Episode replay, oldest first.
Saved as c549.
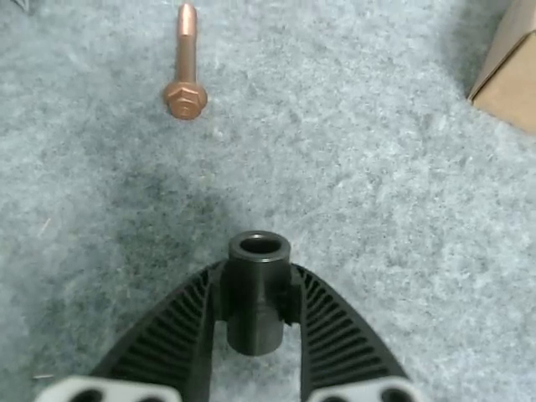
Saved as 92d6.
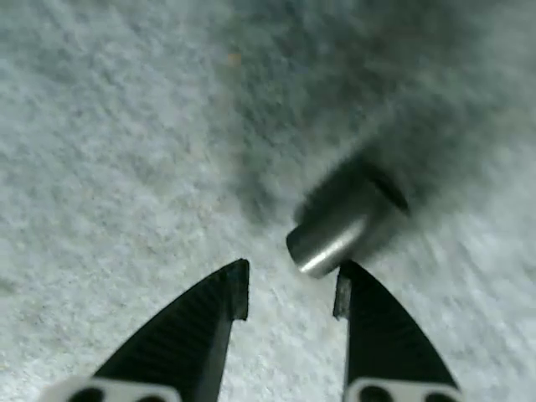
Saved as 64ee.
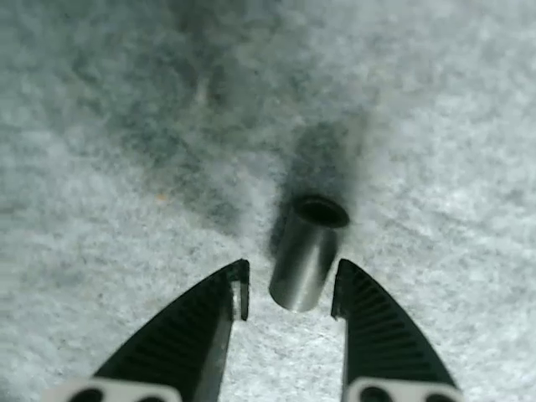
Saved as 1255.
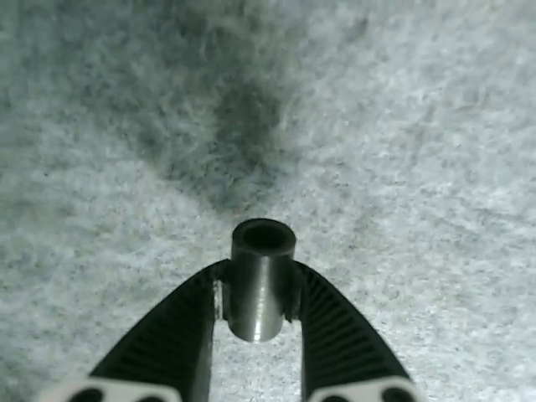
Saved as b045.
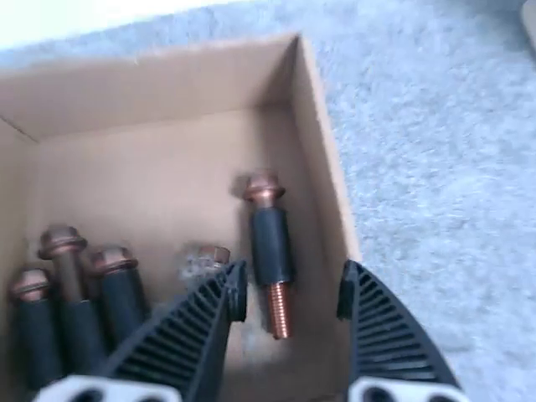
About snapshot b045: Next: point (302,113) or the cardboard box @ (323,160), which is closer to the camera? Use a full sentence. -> Point (302,113) and the cardboard box @ (323,160) differ in depth, and the closer of them is the cardboard box @ (323,160).
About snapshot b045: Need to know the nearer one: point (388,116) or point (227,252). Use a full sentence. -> Checking point (388,116) against point (227,252), the one with less depth is point (227,252).
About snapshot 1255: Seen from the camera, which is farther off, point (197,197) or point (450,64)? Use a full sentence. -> Comparing how far point (197,197) and point (450,64) are from the camera, the farther is point (197,197).
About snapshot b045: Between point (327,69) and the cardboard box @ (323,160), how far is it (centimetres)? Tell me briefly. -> The cardboard box @ (323,160) and point (327,69) are 8.5 centimetres apart.
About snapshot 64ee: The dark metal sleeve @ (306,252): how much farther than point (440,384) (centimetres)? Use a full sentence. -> Taking point (440,384) as the reference, the dark metal sleeve @ (306,252) is farther away by 2.9 centimetres.
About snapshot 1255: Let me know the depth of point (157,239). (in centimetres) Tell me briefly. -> Point (157,239) appears at a camera distance of 14.7 centimetres.
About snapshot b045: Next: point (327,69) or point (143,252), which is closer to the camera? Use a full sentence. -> Between point (143,252) and point (327,69), the nearer to the camera turns out to be point (143,252).
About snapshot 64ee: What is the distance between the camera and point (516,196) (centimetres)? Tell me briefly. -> The distance from the camera to point (516,196) is 11.0 centimetres.
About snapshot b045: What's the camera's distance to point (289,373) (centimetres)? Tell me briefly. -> Along the camera's viewing axis, point (289,373) is 16.6 centimetres out.
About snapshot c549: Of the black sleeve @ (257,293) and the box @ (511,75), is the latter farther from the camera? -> yes
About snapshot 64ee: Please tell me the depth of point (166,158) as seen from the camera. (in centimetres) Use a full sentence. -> Relative to the camera, point (166,158) sits at a depth of 11.6 centimetres.
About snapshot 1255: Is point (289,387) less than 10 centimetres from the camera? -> no
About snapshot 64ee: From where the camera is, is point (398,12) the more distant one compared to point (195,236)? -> no
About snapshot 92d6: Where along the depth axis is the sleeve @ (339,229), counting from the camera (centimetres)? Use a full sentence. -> The distance between the lens and the sleeve @ (339,229) is 10.6 centimetres.
